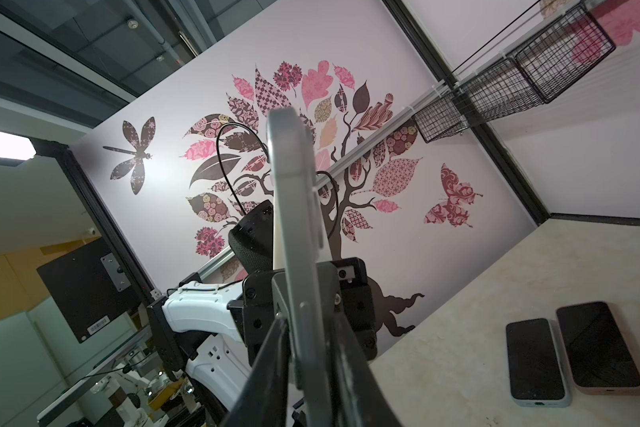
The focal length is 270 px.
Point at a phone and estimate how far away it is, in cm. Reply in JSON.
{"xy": [537, 381], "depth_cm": 40.6}
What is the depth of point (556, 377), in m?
0.394
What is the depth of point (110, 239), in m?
0.727
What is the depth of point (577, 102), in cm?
55.2
